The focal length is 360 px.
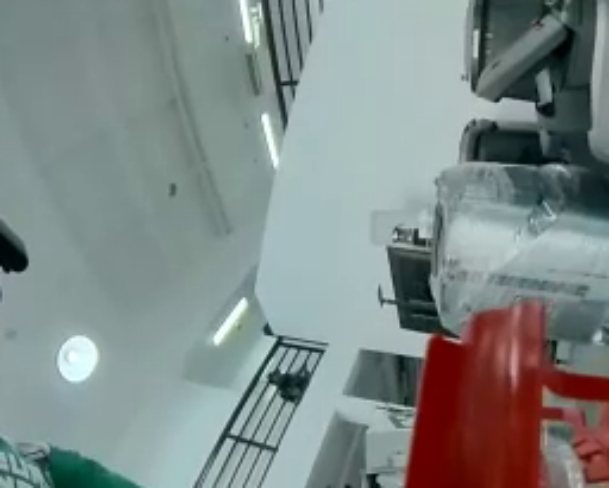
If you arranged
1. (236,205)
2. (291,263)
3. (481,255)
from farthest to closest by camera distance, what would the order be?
(236,205)
(291,263)
(481,255)

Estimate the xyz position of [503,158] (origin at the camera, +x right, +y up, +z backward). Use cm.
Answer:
(101.3, 50.0, -173.8)

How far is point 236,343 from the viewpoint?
7.005m

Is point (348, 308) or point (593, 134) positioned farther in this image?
point (348, 308)

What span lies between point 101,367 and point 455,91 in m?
5.662

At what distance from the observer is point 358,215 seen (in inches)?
133.22

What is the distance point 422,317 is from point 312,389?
1811mm

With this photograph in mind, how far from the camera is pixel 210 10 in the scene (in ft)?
21.742

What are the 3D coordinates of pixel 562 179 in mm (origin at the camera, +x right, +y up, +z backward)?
(971, 299, -1181)

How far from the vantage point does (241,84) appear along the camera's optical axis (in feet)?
25.553

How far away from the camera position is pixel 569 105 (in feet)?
2.670

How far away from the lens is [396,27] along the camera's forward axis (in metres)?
2.381

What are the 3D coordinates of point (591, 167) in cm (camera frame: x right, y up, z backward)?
(86.6, 28.8, -90.9)

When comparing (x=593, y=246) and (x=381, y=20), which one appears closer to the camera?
(x=593, y=246)

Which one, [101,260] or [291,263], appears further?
[101,260]

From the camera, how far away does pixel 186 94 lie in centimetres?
660.4

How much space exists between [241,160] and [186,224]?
6.062 feet

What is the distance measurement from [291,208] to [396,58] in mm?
1736

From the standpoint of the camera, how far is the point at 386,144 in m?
2.880

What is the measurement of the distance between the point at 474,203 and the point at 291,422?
141.45 inches

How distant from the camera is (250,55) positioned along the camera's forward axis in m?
7.365

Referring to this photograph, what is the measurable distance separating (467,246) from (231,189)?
7146mm

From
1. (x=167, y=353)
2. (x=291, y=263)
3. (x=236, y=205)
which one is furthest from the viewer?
(x=236, y=205)
